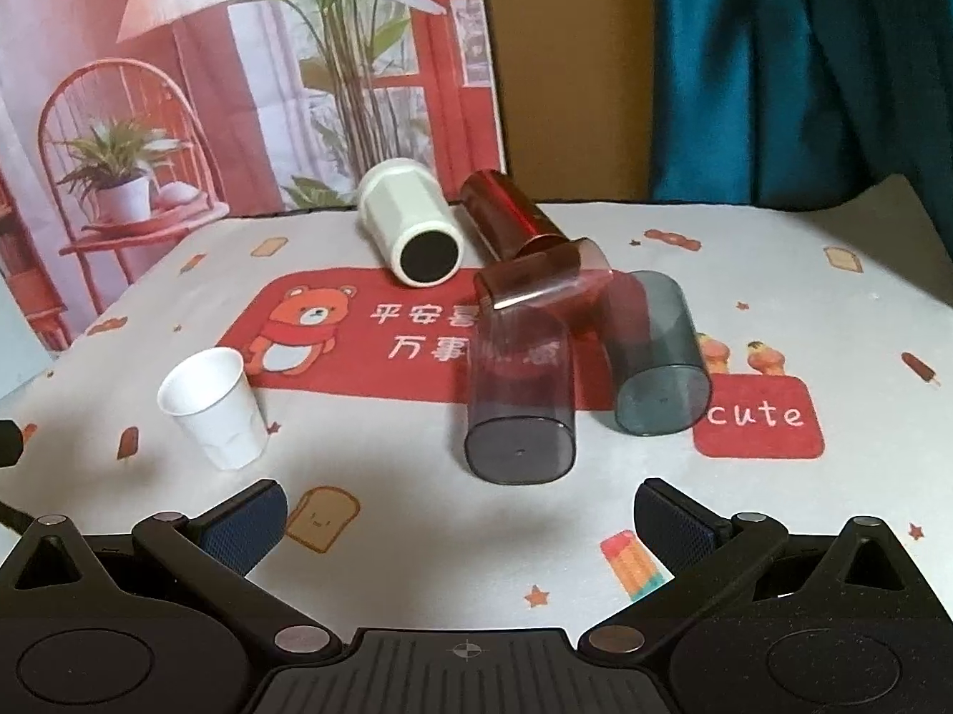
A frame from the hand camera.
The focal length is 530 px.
The physical width of the white cylindrical bottle comes out to 7.4 cm.
For the white cylindrical bottle versus the dark translucent cup at pixel (662, 385), closer to the camera is the dark translucent cup.
